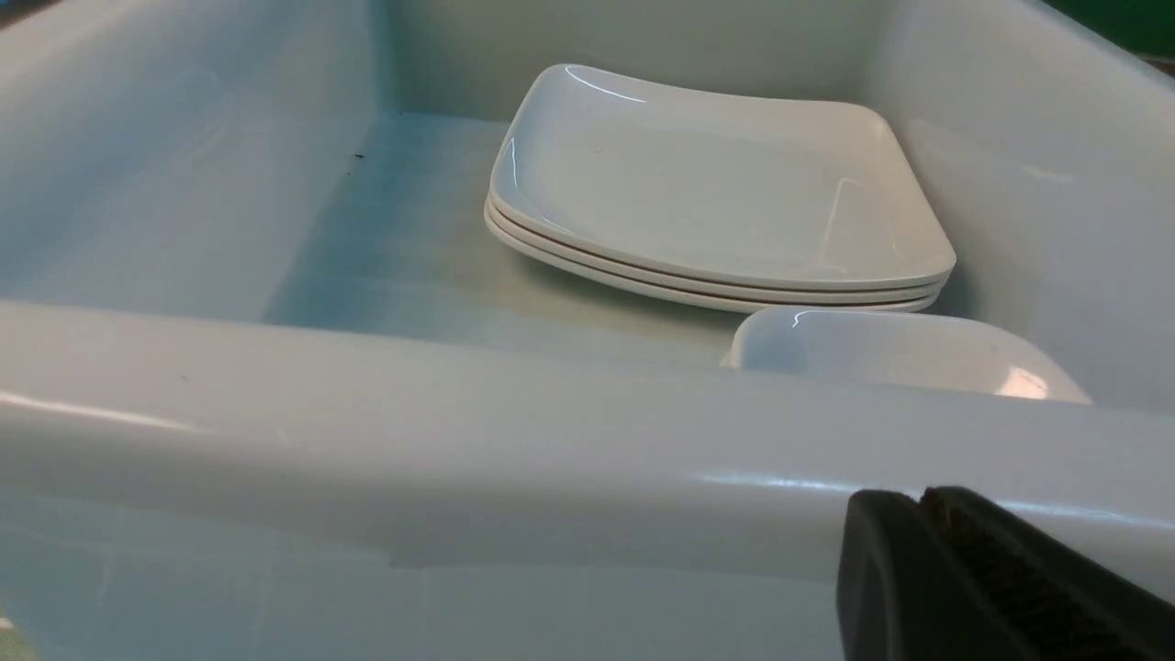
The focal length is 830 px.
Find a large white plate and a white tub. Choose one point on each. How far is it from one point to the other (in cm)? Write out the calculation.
Large white plate: at (748, 191), depth ≈ 48.5 cm
White tub: at (540, 492), depth ≈ 12.1 cm
Gap in the image plane ≈ 14.8 cm
Depth gap = 48.5 - 12.1 = 36.4 cm
Distance = √(gap in the image plane² + depth gap²) = √(14.8² + 36.4²) = 39.3 cm
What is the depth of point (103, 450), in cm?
12.4
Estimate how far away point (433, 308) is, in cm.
39.4
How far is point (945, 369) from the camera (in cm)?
31.1
